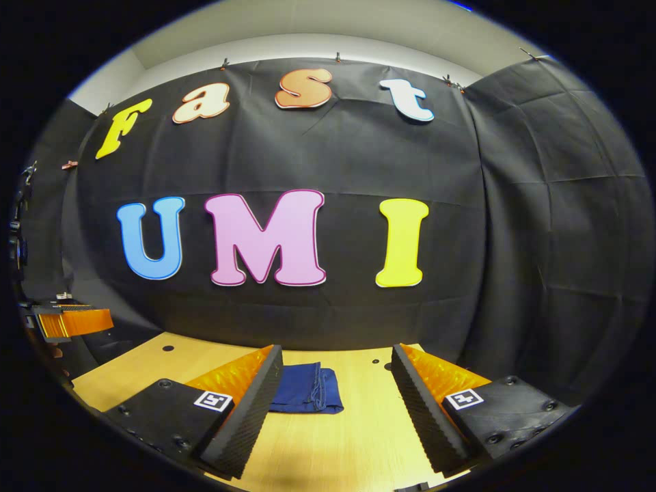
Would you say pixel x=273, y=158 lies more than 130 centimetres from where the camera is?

No

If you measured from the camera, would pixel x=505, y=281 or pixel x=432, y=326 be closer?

Pixel x=505, y=281

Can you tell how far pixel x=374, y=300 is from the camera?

About 68.8 centimetres

